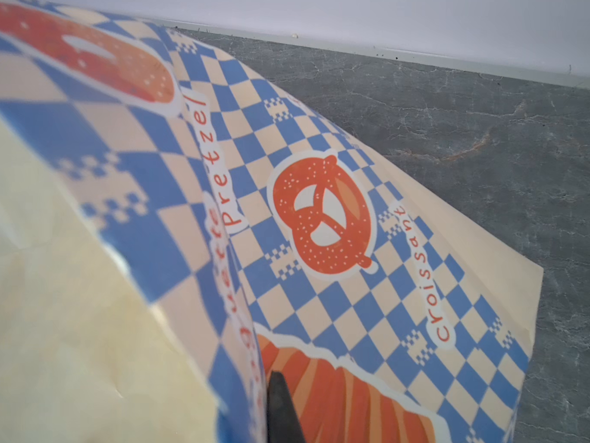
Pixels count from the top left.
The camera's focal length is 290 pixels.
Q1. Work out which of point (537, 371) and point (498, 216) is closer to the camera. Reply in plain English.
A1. Point (537, 371).

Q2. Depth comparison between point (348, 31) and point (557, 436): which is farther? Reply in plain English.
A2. Point (348, 31) is the farther one.

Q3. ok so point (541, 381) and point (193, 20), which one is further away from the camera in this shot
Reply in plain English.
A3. Point (193, 20), it's more distant.

